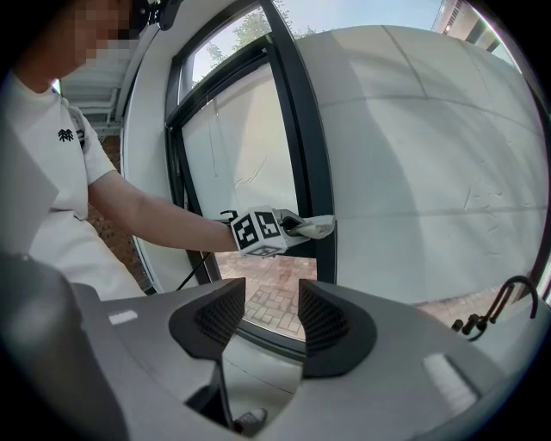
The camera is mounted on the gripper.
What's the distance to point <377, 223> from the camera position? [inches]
Around 13.7 inches.
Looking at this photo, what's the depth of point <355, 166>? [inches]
Roughly 13.4 inches.
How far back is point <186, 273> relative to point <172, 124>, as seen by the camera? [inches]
Just about 7.2 inches.
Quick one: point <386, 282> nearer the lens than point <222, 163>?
yes
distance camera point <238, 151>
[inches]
Maybe 23.2 inches.
